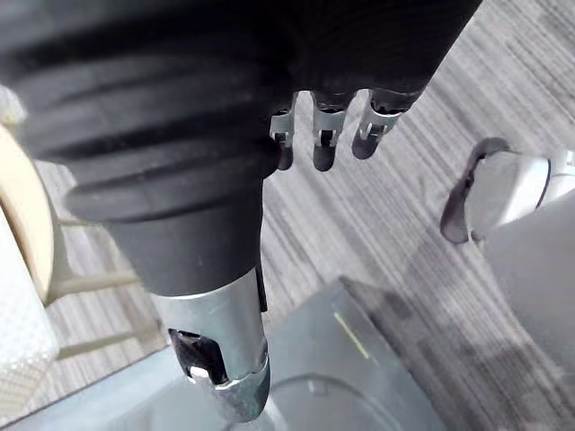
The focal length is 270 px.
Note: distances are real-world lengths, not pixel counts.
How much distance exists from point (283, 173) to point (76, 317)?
103.5cm

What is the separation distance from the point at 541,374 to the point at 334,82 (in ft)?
2.235

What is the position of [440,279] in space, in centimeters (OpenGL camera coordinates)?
(32.4, -11.0, -54.4)

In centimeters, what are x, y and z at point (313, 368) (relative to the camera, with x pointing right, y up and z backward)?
(4.3, -18.3, -34.6)

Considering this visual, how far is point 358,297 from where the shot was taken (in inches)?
24.21

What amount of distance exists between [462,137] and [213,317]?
2.013 feet

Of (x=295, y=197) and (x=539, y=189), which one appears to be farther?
(x=295, y=197)

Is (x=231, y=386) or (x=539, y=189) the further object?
(x=539, y=189)

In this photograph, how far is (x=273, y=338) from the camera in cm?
33.7

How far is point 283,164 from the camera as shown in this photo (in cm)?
18.5

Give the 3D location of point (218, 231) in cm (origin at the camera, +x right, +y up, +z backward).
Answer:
(-1.2, -0.1, -5.3)

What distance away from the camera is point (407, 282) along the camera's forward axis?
0.571 meters

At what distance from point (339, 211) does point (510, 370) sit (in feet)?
1.451

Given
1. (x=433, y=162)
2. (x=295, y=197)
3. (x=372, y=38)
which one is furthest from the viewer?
(x=295, y=197)

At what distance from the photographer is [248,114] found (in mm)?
52

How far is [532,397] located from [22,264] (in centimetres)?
90.6

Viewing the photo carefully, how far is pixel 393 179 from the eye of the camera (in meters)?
0.572

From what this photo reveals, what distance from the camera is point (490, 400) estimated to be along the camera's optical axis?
1.686 feet

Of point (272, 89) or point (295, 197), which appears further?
point (295, 197)

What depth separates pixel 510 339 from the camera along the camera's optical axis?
496 millimetres

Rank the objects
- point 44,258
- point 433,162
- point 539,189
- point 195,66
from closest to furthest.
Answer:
point 195,66
point 539,189
point 44,258
point 433,162

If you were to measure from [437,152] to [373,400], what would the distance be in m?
0.459

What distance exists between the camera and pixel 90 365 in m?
1.100
